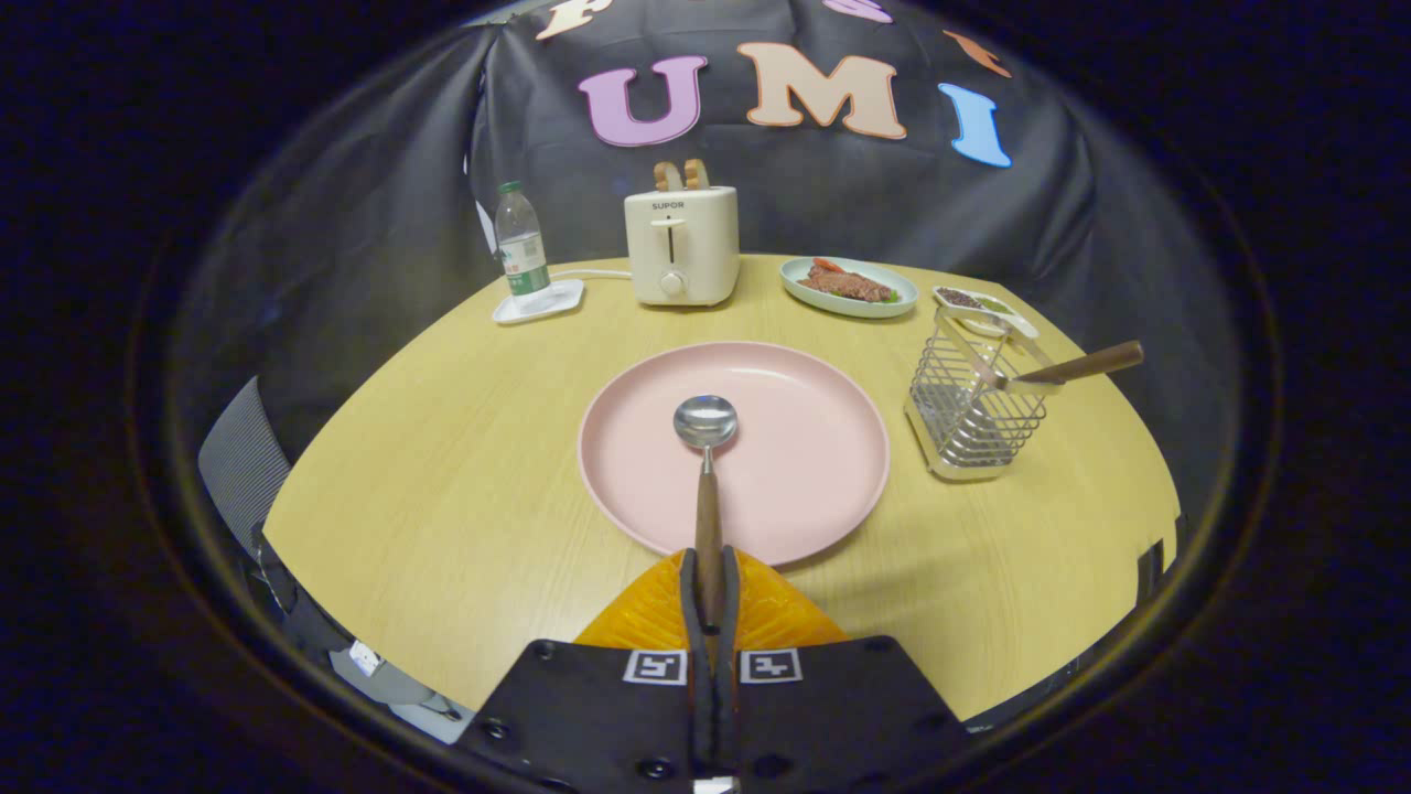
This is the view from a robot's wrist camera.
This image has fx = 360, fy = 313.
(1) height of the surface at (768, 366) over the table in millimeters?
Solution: approximately 18 mm
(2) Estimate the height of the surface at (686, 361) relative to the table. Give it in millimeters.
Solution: approximately 23 mm
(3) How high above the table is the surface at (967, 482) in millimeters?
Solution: approximately 0 mm
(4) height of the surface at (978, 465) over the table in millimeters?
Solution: approximately 21 mm
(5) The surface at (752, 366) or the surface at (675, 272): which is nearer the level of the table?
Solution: the surface at (752, 366)
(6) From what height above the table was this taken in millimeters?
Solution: approximately 205 mm
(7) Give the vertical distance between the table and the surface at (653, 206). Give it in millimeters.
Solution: approximately 162 mm
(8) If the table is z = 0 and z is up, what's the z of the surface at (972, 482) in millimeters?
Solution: approximately 0 mm
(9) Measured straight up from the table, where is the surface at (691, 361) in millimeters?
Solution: approximately 22 mm
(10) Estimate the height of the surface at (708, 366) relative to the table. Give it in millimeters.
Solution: approximately 16 mm
